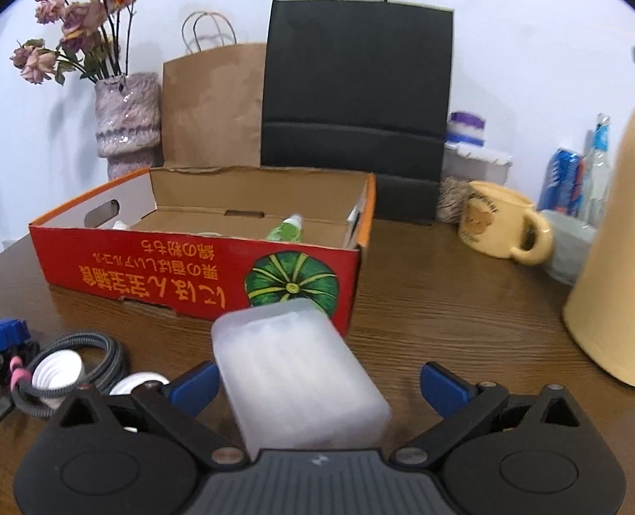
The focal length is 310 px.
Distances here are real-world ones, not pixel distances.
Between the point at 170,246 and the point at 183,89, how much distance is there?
42.1cm

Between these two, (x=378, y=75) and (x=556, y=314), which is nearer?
(x=556, y=314)

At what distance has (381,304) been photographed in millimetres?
250

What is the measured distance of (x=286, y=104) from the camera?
15.68 inches

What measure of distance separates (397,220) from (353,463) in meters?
0.413

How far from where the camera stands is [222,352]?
5.60 inches

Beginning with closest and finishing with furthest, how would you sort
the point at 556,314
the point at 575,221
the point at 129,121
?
the point at 556,314, the point at 575,221, the point at 129,121

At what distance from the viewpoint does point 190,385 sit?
99mm

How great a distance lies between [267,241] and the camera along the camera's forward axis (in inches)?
6.97

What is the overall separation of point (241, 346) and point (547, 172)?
23.98 inches

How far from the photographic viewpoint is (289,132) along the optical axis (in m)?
0.414

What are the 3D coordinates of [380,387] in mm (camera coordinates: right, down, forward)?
(38, 78, 173)

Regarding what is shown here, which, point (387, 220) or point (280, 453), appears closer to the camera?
point (280, 453)

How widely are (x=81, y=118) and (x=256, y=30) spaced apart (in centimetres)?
48.0

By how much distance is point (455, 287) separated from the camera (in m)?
0.282

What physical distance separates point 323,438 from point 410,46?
441 millimetres

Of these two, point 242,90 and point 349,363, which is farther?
point 242,90

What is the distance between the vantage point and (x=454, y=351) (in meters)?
0.202

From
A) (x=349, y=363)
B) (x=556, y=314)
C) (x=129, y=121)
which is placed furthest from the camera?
(x=129, y=121)

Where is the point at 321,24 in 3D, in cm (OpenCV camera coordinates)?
(0.4, -32.7, 34.4)

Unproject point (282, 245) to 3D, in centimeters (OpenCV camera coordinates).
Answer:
(-2.0, -0.7, 17.6)

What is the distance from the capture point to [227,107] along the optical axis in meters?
0.450

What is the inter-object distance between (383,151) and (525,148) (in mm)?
306
